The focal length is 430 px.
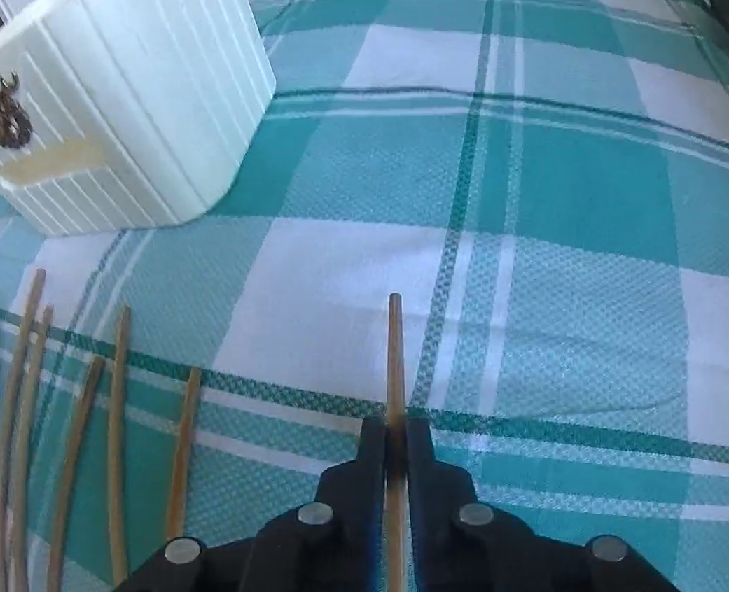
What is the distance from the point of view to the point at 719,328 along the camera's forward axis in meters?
0.128

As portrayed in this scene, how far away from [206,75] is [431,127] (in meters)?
0.112

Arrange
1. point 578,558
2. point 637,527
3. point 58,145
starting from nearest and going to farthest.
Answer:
point 578,558, point 637,527, point 58,145

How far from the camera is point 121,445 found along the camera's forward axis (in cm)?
14.9

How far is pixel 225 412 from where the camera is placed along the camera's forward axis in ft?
0.490

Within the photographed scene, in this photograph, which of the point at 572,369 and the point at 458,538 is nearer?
the point at 458,538

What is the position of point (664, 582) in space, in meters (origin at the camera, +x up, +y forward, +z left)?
(-0.045, 0.044, -0.047)

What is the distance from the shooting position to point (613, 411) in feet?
0.409

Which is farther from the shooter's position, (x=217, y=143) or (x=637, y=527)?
(x=217, y=143)

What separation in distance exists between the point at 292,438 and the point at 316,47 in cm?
25.4

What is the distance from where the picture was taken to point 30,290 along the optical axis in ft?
0.671

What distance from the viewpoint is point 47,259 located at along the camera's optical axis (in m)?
0.214

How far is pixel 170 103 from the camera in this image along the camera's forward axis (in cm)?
15.0

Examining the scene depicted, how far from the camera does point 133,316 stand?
179 millimetres

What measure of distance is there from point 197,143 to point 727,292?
23.9 cm

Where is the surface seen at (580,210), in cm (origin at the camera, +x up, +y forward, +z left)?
(3.7, 16.5, -9.1)

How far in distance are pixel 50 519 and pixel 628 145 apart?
0.330 metres

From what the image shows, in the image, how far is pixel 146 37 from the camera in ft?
0.408

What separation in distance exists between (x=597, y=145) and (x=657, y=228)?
0.054 metres

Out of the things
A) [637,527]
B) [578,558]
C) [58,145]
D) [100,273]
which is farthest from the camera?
[100,273]

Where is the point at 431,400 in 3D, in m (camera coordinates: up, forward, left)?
(-0.035, 0.140, -0.022)

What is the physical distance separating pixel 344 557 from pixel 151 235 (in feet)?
0.621

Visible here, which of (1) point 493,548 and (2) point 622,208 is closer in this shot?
(1) point 493,548
